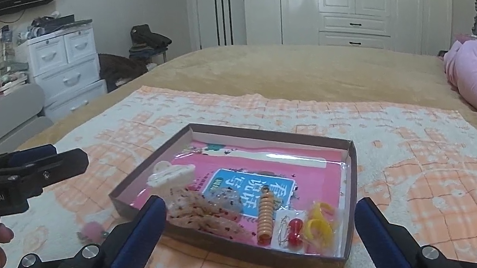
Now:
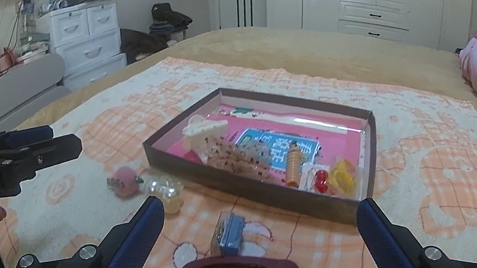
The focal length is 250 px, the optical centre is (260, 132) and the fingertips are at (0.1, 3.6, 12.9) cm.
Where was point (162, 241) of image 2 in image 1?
out of view
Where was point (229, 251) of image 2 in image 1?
out of view
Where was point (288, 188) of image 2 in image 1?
[257, 247]
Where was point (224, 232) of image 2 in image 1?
out of view
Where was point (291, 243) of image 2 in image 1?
out of view
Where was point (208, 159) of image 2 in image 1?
[171, 218]
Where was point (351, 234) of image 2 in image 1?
out of view
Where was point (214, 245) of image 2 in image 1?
out of view
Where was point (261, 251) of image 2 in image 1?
out of view
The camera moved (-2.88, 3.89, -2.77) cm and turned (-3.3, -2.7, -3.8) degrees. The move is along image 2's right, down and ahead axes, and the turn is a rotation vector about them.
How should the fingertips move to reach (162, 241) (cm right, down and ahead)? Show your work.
In image 1: out of view, so can't triangulate
Depth by eye ≈ 22.7 cm
Right of the camera ≈ -10.1 cm
Down from the camera ≈ 11.2 cm
Offset = (right, down, depth) − fingertips = (-10.1, 11.2, 22.7) − (0.1, 3.6, 12.9) = (-10.2, 7.6, 9.8) cm
Between the fingers? no
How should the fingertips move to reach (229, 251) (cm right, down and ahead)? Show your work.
In image 1: out of view, so can't triangulate
Depth by eye ≈ 19.9 cm
Right of the camera ≈ -2.7 cm
Down from the camera ≈ 10.3 cm
Offset = (right, down, depth) − fingertips = (-2.7, 10.3, 19.9) − (0.1, 3.6, 12.9) = (-2.8, 6.7, 7.0) cm
Between the fingers? no
